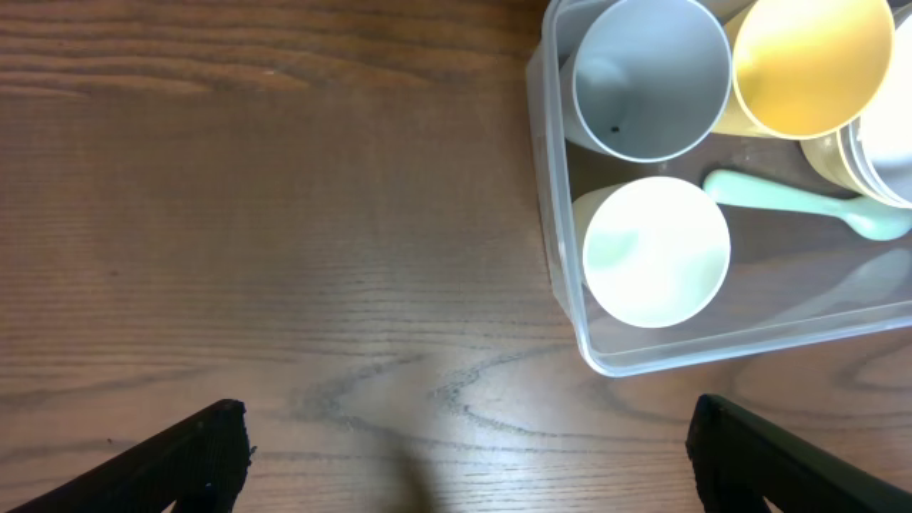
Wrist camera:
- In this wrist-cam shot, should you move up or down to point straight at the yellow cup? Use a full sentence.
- From the wrist cam's viewpoint, getting the tool on the yellow cup means going up.
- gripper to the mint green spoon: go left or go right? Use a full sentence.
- Horizontally, the mint green spoon is offset from the gripper to the right.
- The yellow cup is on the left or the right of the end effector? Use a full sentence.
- From the hand's current position, the yellow cup is to the right.
